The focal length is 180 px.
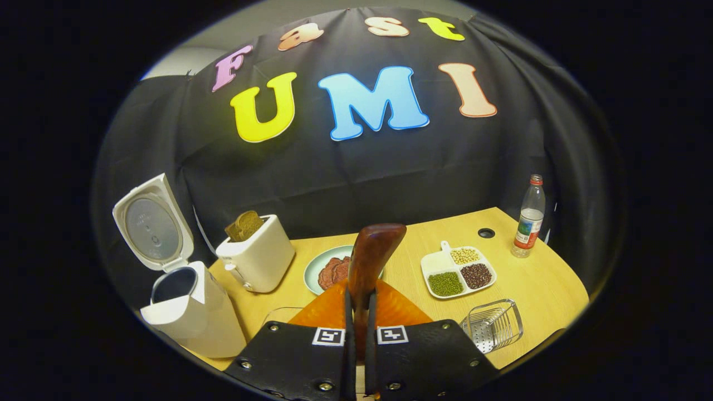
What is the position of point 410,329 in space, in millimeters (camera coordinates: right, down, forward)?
(25, 67, 61)

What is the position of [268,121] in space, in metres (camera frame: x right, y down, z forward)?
(-0.343, -0.356, 0.560)

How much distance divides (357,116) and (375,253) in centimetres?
58.1

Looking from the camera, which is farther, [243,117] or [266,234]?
[243,117]

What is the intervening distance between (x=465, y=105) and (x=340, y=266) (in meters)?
0.739

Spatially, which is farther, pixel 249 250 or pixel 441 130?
pixel 441 130

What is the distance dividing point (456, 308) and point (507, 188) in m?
0.608

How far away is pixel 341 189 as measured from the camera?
0.641 m

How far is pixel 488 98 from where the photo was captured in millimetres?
441

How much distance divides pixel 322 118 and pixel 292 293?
2.041 feet

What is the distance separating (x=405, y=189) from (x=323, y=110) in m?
0.435

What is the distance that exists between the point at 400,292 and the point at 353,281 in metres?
0.298

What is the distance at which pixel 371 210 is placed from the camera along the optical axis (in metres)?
0.659

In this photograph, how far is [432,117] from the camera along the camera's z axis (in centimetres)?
51.6

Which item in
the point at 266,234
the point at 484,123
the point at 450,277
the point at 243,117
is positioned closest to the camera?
the point at 450,277

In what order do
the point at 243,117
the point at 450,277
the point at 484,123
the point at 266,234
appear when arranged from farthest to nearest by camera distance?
the point at 243,117
the point at 484,123
the point at 266,234
the point at 450,277

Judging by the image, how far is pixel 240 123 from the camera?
1.810ft

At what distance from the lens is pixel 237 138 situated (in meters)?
0.576

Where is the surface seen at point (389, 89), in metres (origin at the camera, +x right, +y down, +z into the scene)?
(0.111, -0.449, 0.498)

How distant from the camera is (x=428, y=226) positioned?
572 mm

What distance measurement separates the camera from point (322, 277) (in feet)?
1.345

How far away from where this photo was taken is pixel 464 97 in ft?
1.517

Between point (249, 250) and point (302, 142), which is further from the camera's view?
point (302, 142)
